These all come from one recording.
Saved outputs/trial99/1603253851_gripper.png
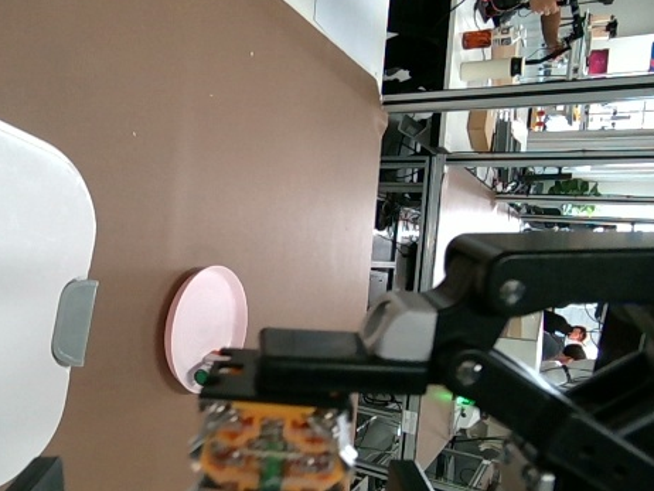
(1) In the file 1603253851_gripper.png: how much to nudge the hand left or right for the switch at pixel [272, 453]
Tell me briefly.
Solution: Should be 0.6 in right.
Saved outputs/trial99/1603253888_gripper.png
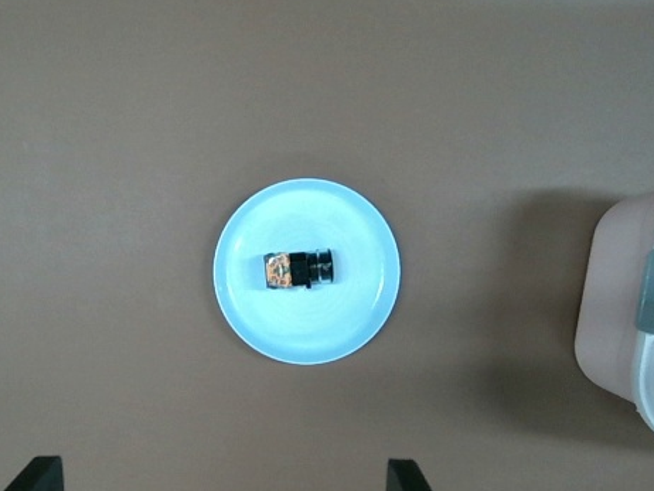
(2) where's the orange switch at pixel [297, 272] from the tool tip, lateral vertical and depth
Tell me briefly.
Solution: You'd move 1.8 in right, 1.5 in up and 14.7 in forward.
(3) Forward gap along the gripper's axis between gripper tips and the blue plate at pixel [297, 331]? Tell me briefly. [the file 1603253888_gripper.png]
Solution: That'd be 15.8 in.
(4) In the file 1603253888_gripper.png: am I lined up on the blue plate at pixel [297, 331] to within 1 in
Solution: no
